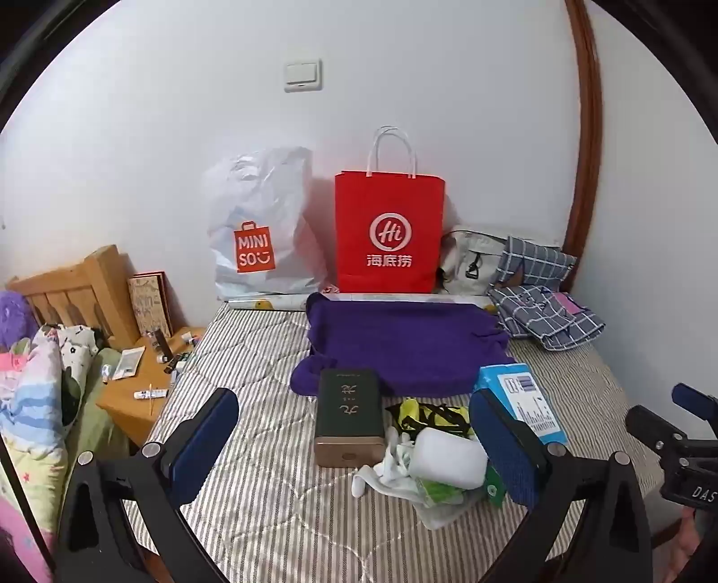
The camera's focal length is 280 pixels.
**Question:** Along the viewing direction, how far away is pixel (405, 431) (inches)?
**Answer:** 12.7 inches

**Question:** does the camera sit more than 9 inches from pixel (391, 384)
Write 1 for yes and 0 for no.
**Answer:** 1

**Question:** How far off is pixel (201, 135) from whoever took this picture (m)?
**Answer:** 0.509 metres

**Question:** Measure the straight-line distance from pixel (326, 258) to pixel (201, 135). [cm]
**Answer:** 47.5 centimetres

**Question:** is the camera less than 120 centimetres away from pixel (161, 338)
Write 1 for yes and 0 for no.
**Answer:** 1

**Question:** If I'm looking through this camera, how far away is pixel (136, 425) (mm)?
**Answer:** 513 millimetres

